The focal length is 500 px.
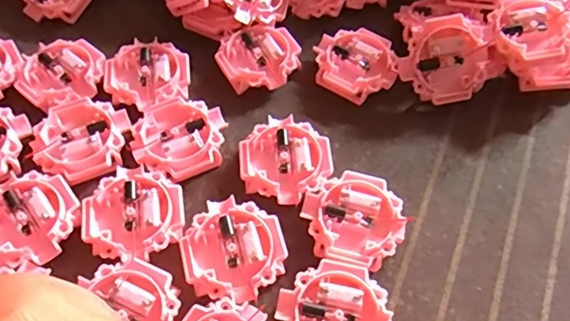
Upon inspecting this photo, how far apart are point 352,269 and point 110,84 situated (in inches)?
7.33

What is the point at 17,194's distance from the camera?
268 millimetres

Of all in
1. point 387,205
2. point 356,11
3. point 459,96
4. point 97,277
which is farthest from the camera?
point 356,11

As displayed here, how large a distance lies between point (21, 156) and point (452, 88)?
0.864ft

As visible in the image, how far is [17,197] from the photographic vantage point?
267 millimetres

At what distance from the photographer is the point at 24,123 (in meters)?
0.297

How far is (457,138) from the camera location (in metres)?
0.313

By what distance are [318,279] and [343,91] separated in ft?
0.414

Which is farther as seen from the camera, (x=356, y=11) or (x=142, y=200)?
(x=356, y=11)

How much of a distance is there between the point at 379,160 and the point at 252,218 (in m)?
0.090

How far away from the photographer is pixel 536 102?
32.8cm

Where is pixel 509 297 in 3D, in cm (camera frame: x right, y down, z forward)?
(11.9, 7.2, 26.3)

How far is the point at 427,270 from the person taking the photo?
0.269 metres

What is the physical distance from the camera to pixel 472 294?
0.263 meters

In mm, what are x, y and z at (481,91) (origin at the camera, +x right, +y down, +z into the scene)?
(131, -46, 331)

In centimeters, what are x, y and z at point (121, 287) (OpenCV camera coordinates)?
(-8.0, 6.2, 24.4)

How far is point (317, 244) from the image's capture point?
0.265 meters

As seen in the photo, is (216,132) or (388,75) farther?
(388,75)

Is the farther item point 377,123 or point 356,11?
point 356,11

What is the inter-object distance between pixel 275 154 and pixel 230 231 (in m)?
0.054

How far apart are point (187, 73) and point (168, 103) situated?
1.05 inches

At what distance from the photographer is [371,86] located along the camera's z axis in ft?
1.034

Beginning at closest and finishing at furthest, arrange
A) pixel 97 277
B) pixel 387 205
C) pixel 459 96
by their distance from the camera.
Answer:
pixel 97 277, pixel 387 205, pixel 459 96
